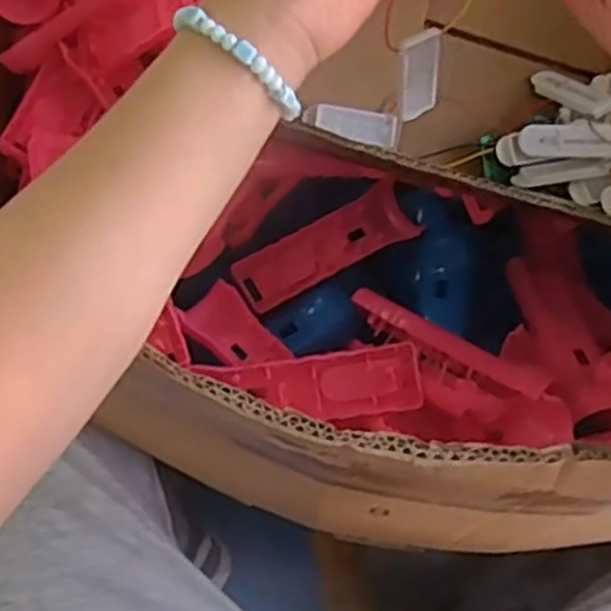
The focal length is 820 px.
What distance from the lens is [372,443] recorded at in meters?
0.339

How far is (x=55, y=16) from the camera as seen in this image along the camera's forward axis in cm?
57.2

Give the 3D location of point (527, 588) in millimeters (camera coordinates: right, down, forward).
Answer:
(212, 270, 819)

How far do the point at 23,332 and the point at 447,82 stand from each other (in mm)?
334

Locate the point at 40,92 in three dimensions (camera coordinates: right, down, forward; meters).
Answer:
(-0.194, -0.156, 0.587)

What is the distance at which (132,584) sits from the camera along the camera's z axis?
0.523 m

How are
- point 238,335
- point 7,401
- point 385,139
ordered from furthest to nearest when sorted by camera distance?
1. point 238,335
2. point 385,139
3. point 7,401

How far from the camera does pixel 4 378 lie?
29.9 cm

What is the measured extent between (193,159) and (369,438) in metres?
0.132

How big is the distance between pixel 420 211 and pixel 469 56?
0.161 m

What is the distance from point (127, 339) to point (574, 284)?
1.419ft

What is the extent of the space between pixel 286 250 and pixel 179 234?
0.982 feet

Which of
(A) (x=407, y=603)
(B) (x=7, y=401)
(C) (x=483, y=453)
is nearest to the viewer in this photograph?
(B) (x=7, y=401)

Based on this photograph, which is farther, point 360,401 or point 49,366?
point 360,401

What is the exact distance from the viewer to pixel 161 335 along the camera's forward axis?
1.779 ft

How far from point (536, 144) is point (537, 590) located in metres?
0.472

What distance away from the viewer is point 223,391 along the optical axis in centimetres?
34.2

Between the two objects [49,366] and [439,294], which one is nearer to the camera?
[49,366]

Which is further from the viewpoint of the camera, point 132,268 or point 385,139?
point 385,139

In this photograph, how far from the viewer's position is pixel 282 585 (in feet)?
3.383

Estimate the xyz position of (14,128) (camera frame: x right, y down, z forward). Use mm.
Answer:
(-202, -123, 560)

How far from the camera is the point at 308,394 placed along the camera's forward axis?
21.05 inches

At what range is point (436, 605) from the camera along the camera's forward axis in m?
0.986
